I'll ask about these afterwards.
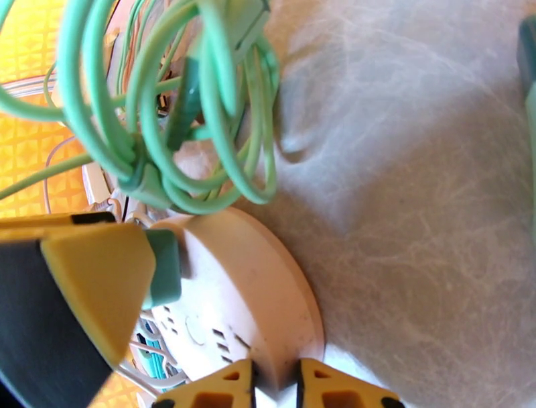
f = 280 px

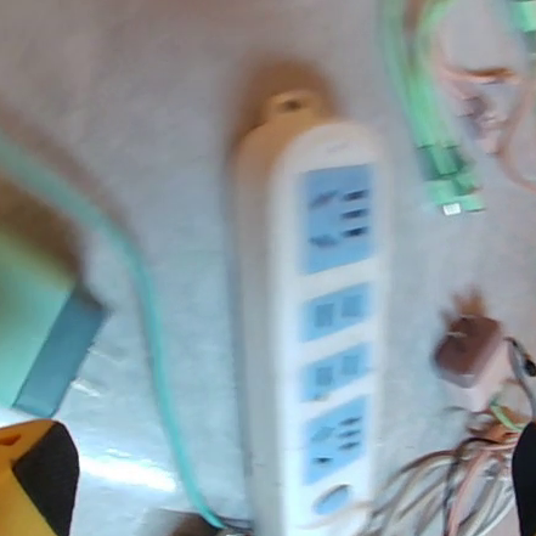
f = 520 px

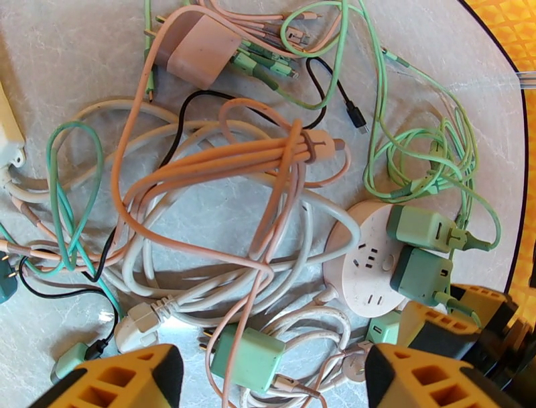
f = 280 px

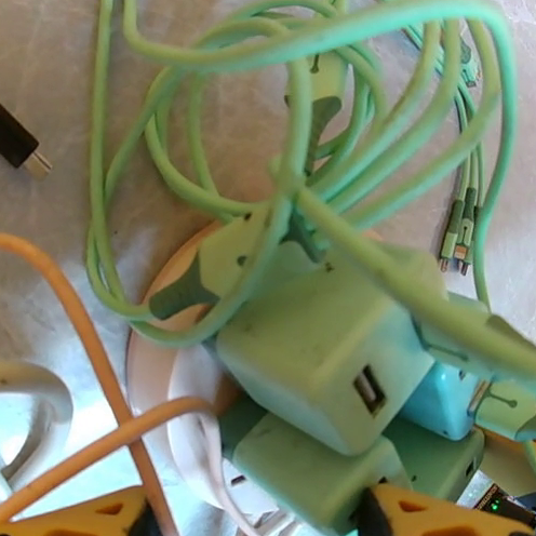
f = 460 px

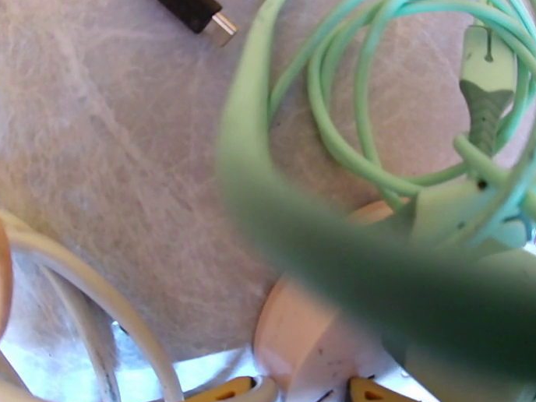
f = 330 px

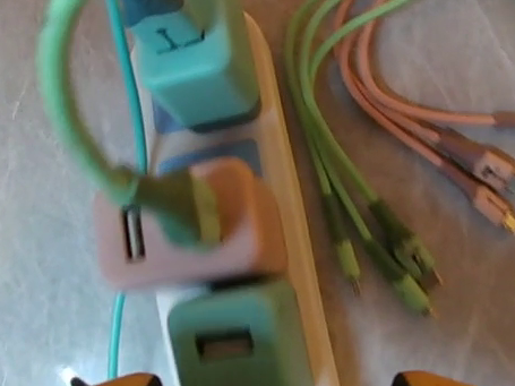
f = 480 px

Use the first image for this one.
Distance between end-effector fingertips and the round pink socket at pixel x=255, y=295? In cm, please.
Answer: ~2.7 cm
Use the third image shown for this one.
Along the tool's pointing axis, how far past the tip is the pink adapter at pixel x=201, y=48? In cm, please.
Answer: ~11.5 cm
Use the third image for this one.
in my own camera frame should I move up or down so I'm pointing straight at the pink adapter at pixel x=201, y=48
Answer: up
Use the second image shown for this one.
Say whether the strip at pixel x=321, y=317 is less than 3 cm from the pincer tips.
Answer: no
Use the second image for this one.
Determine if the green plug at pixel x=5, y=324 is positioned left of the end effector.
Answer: yes
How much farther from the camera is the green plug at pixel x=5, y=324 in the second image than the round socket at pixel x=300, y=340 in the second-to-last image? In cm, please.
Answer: 3.4 cm
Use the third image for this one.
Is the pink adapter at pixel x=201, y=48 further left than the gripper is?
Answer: yes
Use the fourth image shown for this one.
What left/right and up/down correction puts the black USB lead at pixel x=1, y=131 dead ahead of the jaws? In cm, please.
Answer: left by 6.2 cm, then up by 7.2 cm
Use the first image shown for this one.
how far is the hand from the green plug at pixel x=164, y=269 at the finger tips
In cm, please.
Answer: ~5.2 cm
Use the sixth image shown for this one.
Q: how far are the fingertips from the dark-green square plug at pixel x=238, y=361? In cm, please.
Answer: ~1.1 cm
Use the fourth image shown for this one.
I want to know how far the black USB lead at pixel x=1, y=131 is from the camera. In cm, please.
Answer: ~9.2 cm
